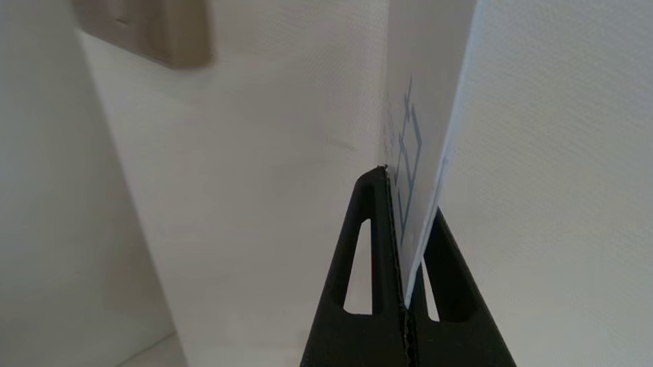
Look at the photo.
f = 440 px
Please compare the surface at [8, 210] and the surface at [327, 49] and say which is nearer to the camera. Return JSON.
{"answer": "surface at [327, 49]"}
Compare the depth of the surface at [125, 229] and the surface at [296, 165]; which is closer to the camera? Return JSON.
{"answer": "surface at [296, 165]"}
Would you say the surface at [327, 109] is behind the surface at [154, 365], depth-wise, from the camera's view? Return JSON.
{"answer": false}
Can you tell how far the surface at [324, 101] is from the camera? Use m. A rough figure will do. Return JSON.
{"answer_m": 0.19}
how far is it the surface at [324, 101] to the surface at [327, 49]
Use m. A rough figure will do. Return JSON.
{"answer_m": 0.02}
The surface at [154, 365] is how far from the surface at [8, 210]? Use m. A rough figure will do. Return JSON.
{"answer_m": 0.47}
